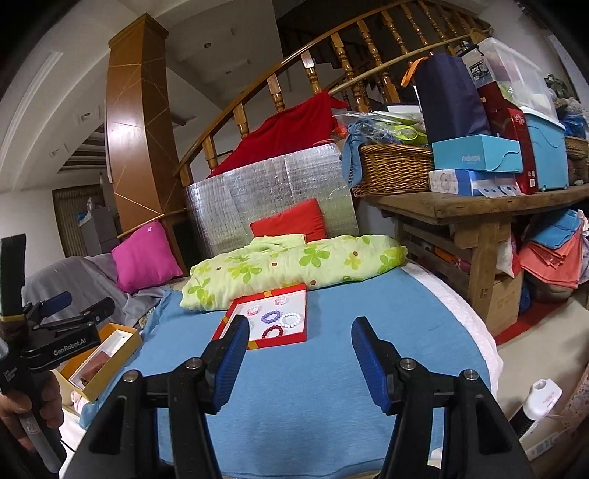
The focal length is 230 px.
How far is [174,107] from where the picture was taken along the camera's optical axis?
271.3 cm

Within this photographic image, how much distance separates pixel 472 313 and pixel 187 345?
83.1 centimetres

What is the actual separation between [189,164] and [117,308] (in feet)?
3.357

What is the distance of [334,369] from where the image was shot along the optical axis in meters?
0.415

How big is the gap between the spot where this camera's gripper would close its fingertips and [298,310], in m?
0.541

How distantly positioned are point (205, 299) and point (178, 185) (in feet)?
3.207

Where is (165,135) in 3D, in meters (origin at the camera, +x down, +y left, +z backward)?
(-0.854, 0.916, -1.185)

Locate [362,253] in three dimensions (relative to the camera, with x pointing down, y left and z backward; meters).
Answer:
(-0.022, -0.221, -0.761)

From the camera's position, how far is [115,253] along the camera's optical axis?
1042mm

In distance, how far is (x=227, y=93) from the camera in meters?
3.168

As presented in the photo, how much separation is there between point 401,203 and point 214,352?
2.516 feet

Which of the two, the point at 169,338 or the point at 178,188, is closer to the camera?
the point at 169,338

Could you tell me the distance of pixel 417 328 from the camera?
1.484ft

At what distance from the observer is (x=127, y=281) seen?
0.913m

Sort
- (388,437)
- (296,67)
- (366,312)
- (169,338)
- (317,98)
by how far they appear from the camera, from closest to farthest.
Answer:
(388,437)
(366,312)
(169,338)
(317,98)
(296,67)

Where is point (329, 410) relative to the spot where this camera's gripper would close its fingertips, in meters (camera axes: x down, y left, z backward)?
(0.225, -0.054, -0.201)

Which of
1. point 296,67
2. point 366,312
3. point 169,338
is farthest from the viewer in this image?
point 296,67

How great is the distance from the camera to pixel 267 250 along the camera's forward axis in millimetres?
1032

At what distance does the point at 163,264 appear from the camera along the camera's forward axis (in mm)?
1021

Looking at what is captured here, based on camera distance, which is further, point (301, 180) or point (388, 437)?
point (301, 180)

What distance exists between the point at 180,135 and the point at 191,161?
331.6 centimetres

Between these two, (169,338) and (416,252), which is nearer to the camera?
(169,338)

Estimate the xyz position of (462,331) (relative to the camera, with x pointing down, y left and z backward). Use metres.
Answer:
(0.158, -0.365, -0.389)

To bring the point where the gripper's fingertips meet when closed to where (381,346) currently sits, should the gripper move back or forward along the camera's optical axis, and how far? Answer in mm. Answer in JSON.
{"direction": "back", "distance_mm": 36}

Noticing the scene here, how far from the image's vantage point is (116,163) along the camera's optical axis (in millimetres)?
1020

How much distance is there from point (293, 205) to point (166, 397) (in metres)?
1.291

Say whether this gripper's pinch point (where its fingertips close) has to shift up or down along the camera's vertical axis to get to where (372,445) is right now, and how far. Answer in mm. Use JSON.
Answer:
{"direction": "down", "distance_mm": 257}
